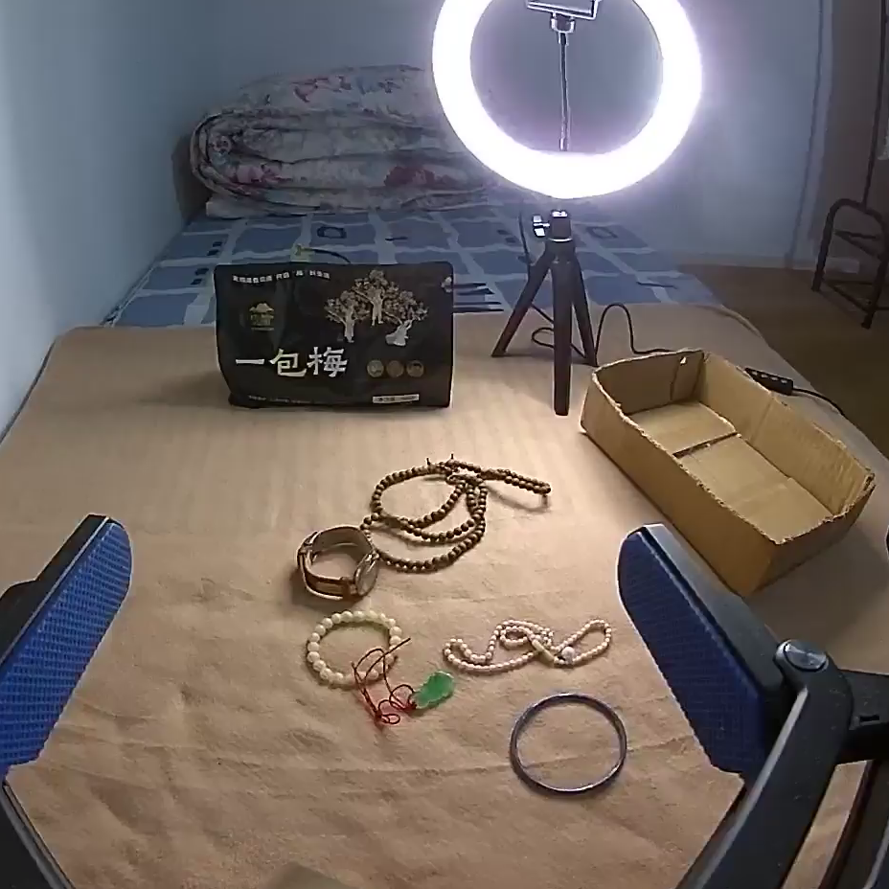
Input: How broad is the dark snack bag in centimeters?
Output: 14
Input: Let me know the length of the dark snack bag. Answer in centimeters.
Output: 23
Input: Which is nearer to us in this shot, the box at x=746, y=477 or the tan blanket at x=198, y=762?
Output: tan blanket
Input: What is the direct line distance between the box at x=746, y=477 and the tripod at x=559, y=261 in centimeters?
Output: 28
